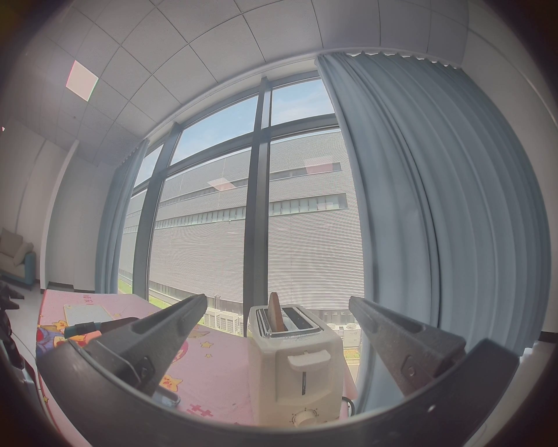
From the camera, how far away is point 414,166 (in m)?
0.505

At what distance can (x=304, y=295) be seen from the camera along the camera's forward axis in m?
0.755

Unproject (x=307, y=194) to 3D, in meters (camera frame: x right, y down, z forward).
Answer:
(0.174, -0.167, 0.896)

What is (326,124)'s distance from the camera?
0.967 metres

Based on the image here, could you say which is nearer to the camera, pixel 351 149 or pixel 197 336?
pixel 197 336

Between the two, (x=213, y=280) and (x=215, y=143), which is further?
(x=215, y=143)

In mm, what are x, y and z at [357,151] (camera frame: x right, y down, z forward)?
(361, -328, 607)

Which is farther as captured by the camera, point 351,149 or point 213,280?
point 213,280

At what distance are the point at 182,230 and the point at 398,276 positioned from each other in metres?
1.483

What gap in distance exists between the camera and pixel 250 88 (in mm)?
1408

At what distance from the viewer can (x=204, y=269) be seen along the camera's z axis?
3.314ft

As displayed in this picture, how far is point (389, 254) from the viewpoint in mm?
446

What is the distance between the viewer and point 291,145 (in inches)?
41.12

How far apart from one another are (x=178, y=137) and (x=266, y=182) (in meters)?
1.844

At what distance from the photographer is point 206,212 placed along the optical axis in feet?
3.739

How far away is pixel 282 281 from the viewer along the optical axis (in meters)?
0.815

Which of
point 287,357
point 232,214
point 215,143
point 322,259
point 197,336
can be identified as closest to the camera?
point 287,357

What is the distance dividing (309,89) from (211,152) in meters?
1.149

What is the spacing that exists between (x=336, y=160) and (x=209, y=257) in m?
1.096

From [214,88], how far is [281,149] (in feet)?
4.196

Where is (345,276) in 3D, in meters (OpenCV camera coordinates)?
(0.339, 0.275, 0.706)

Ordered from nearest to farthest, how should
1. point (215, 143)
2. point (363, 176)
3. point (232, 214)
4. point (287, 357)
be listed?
1. point (287, 357)
2. point (363, 176)
3. point (232, 214)
4. point (215, 143)

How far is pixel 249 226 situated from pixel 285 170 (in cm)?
45.4
